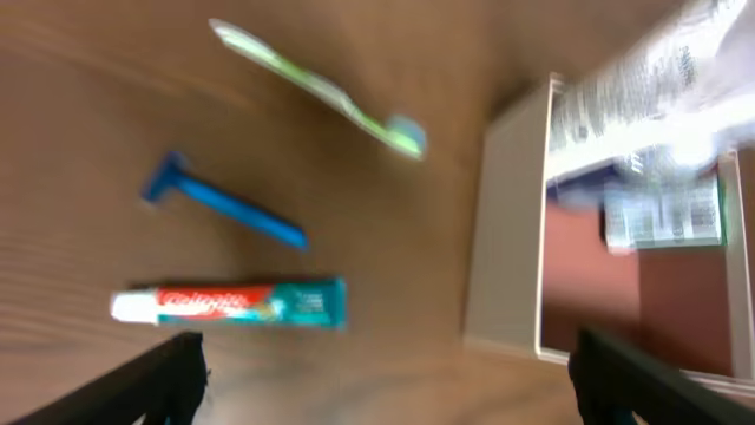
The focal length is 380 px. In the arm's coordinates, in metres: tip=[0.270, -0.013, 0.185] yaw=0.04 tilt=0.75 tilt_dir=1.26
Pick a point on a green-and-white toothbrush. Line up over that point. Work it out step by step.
Green-and-white toothbrush: at (402, 133)
Spot straight below the gripper: (295, 321)
Error right in the image: about 0.076 m
Error up in the image: about 0.150 m
Image right, in the arm's axes = (cos(yaw), sin(yaw)) = (cos(0.04), sin(0.04)) = (0.999, 0.040)
Image up, in the arm's axes = (-sin(yaw), cos(yaw)) = (-0.040, 0.999)
Move = error right * image right + error up * image up = 0.076 * (0.999, 0.040) + 0.150 * (-0.040, 0.999) = (0.070, 0.153) m
Target = tip + move = (0.270, -0.013) + (0.070, 0.153) = (0.340, 0.140) m
Length of the move = sqrt(0.070^2 + 0.153^2) = 0.168 m
Lined up to begin with (within 0.02 m)? 0.168 >= 0.02, so no
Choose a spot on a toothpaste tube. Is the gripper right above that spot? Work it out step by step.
Toothpaste tube: at (308, 302)
Spot straight below the gripper: (295, 321)
Error right in the image: about 0.009 m
Error up in the image: about 0.014 m
Image right, in the arm's axes = (cos(yaw), sin(yaw)) = (cos(0.04), sin(0.04)) = (0.999, 0.040)
Image up, in the arm's axes = (-sin(yaw), cos(yaw)) = (-0.040, 0.999)
Move = error right * image right + error up * image up = 0.009 * (0.999, 0.040) + 0.014 * (-0.040, 0.999) = (0.008, 0.014) m
Target = tip + move = (0.270, -0.013) + (0.008, 0.014) = (0.278, 0.001) m
Length of the move = sqrt(0.008^2 + 0.014^2) = 0.016 m
Lined up (within 0.02 m)? 0.016 < 0.02, so yes
